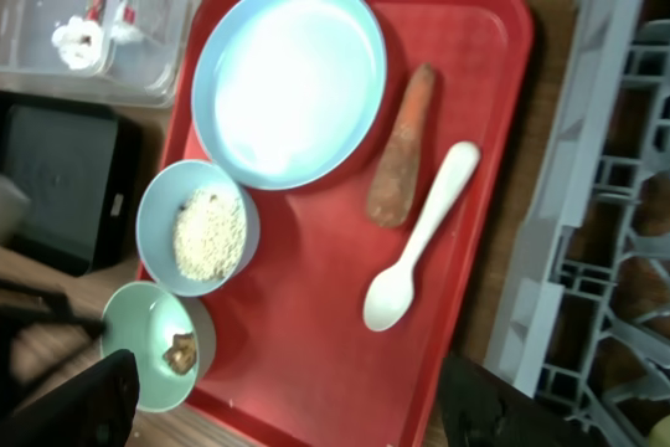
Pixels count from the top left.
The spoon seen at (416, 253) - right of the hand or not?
yes
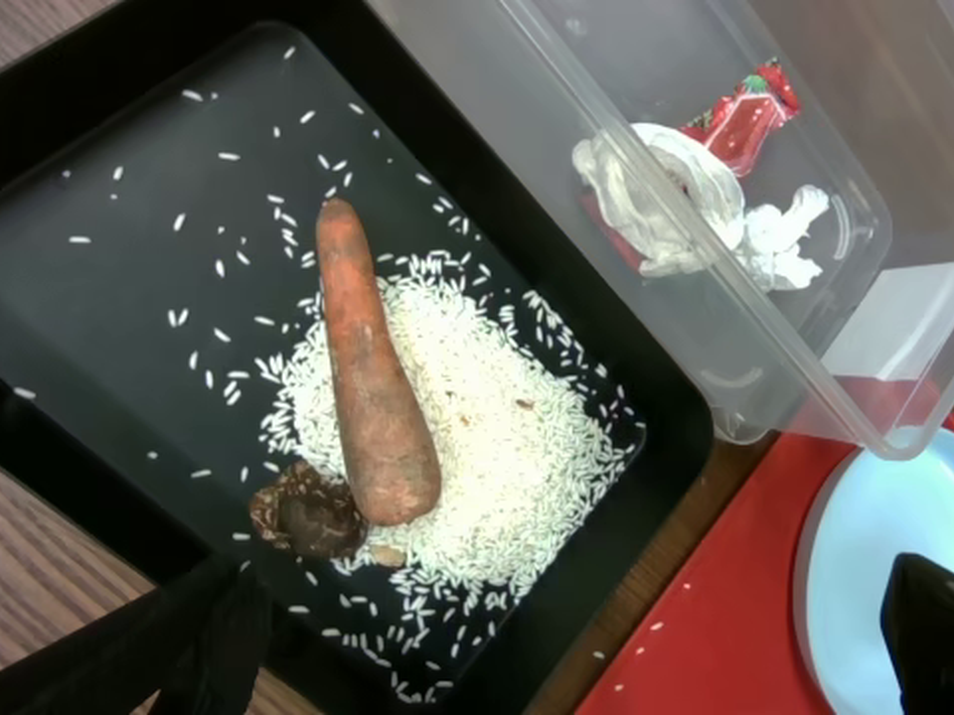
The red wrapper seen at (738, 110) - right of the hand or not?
yes
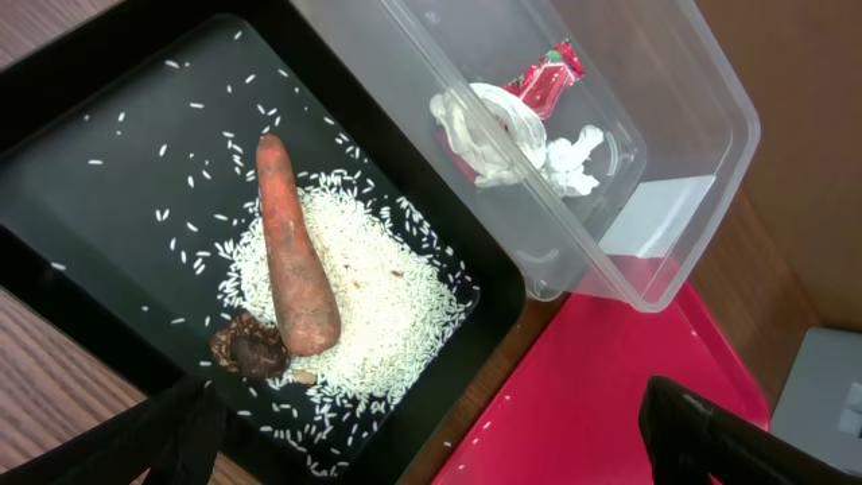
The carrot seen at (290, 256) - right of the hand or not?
no
